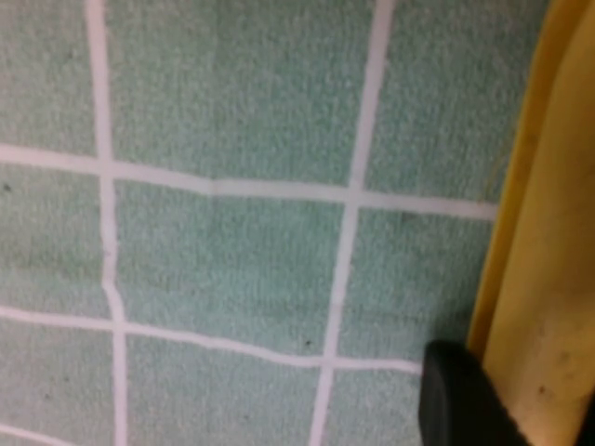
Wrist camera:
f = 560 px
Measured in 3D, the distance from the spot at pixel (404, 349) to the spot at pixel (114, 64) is 8.3 centimetres.
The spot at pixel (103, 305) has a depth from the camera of 12.6 centimetres.
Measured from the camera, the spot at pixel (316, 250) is 11.4 centimetres away.
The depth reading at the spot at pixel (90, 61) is 10.0 centimetres.
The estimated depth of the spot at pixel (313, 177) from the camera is 10.7 centimetres.
